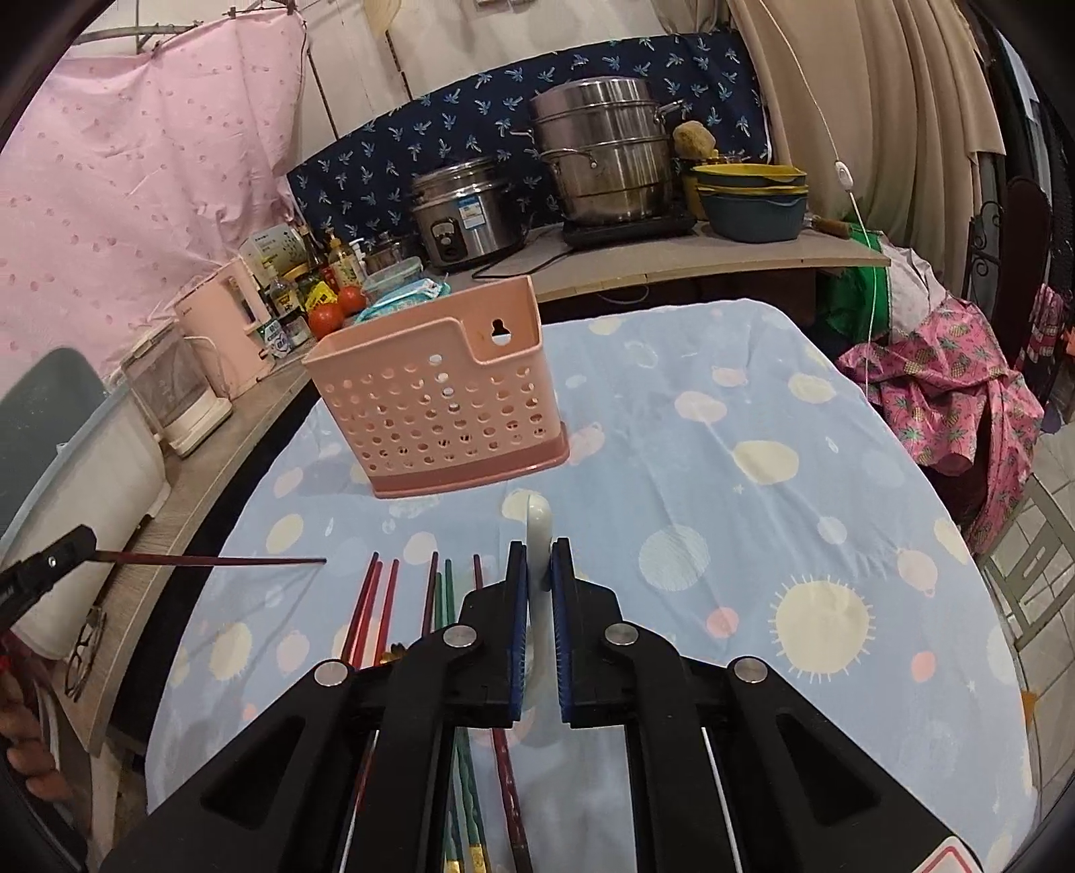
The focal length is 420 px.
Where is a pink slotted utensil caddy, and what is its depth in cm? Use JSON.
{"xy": [438, 395], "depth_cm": 30.0}
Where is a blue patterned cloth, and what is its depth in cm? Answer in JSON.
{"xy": [353, 186], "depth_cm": 100.7}
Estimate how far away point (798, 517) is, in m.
0.241
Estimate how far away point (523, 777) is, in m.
0.167
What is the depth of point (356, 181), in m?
0.996
